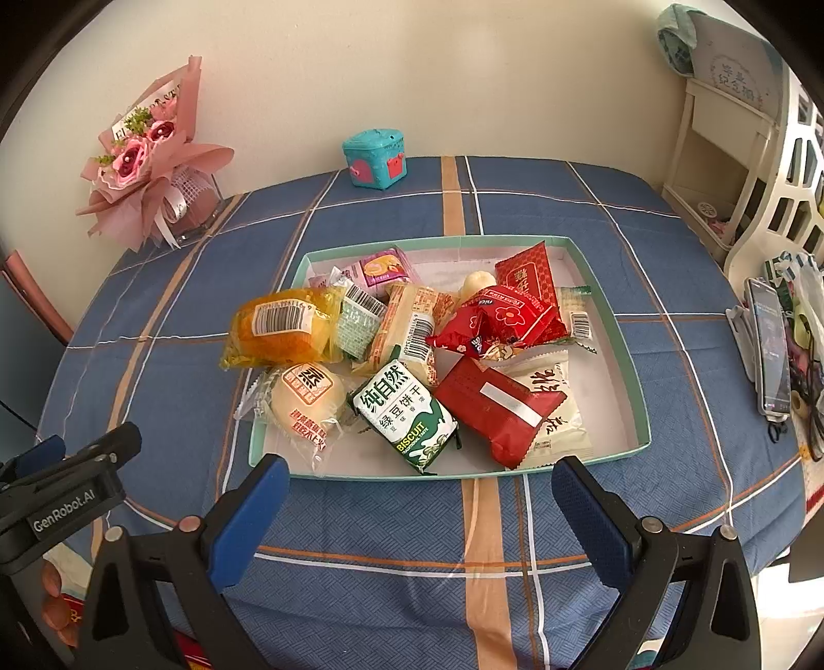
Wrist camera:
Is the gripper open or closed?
The gripper is open.

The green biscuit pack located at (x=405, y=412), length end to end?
6.4 cm

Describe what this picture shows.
A gripper reaches toward a table with a blue checked cloth, where a shallow tray holds assorted wrapped snacks, with a pink bouquet and a small teal container behind it.

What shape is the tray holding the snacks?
Rectangular

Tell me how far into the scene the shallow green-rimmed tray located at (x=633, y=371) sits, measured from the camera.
20.6 cm

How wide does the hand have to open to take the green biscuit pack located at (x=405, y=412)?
4.0 cm

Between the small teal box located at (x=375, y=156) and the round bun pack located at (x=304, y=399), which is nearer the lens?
the round bun pack

